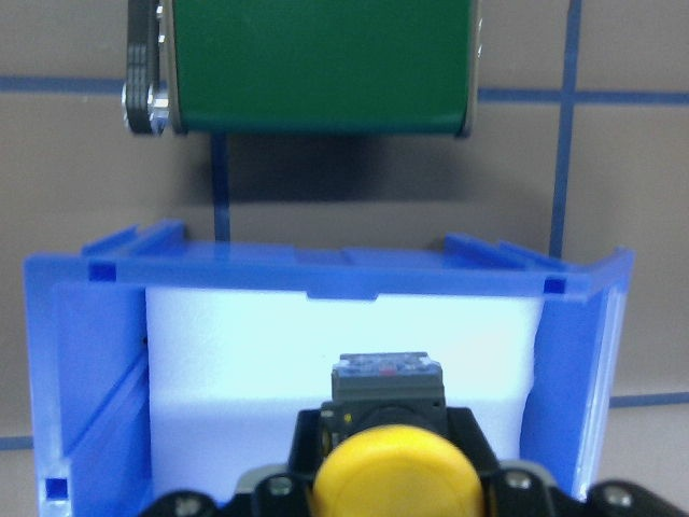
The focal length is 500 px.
Question: I'm trying to tell which is farther from the camera, the yellow button at [393, 472] or the point at [586, 123].
Answer: point at [586, 123]

Question: farther from camera: the point at [219, 101] or the point at [45, 262]?
Answer: point at [219, 101]

Question: Need depth of the point at [162, 154] from the camera. In inches, please. Roughly is fine. Leave out the unit.
Answer: 13

Question: Checking: how far is the point at [45, 262] from the yellow button at [393, 472] (inches)? Roughly is fine. Leave out the unit.
Answer: 6

